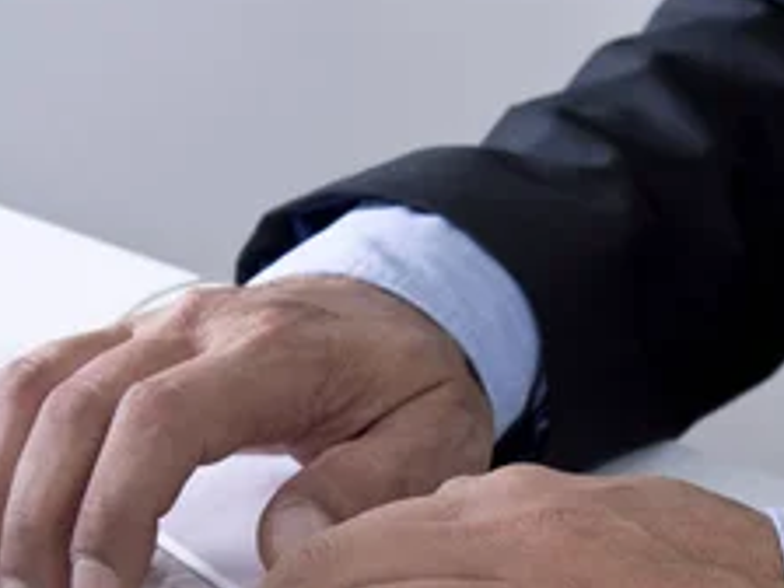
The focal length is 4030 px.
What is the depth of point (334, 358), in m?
1.243
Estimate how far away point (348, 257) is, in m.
1.307
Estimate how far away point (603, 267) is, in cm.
134.0
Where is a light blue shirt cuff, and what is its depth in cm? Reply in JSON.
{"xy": [435, 292], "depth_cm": 129.3}
